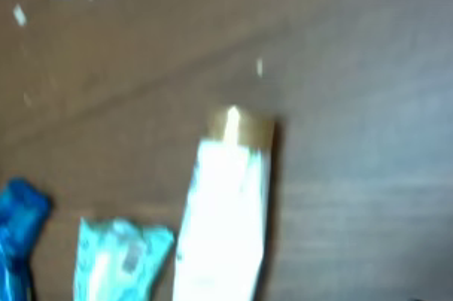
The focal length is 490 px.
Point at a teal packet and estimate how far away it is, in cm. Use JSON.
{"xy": [122, 248], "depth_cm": 37.8}
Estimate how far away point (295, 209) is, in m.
0.342
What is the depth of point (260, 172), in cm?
32.6
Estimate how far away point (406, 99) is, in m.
0.312
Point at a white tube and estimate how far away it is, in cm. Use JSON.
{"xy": [221, 242], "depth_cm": 32.7}
